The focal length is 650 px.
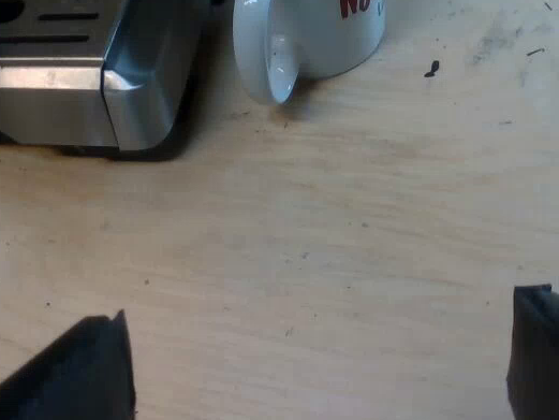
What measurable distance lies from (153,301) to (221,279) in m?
0.03

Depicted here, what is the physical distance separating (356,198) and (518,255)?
3.17 inches

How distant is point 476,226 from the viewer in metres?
0.31

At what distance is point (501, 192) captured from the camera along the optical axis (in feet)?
1.03

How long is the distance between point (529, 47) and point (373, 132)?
0.333ft

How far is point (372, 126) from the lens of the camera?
348mm

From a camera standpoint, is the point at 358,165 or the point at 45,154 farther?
the point at 45,154

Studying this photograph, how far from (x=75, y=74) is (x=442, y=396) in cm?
22.4

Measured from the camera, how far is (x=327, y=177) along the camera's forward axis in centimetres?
33.5

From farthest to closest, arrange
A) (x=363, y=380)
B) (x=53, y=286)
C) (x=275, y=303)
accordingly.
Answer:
(x=53, y=286)
(x=275, y=303)
(x=363, y=380)

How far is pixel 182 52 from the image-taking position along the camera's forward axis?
35.2 centimetres

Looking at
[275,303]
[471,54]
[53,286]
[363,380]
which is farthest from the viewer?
[471,54]

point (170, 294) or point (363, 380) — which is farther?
point (170, 294)

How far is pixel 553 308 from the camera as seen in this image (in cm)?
9.4

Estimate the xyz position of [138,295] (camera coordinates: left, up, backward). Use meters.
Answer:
(0.067, -0.041, -0.316)

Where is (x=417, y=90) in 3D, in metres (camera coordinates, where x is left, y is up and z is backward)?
(-0.076, 0.065, -0.356)

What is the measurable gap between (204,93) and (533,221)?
19.3 centimetres

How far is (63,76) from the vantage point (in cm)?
32.3

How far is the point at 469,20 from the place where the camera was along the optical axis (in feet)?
1.24

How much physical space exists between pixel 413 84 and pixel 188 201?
13.8 cm

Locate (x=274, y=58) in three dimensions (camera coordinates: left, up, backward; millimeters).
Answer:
(3, 78, -336)

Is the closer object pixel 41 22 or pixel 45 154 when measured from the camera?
pixel 41 22

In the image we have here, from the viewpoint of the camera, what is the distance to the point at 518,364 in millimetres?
103
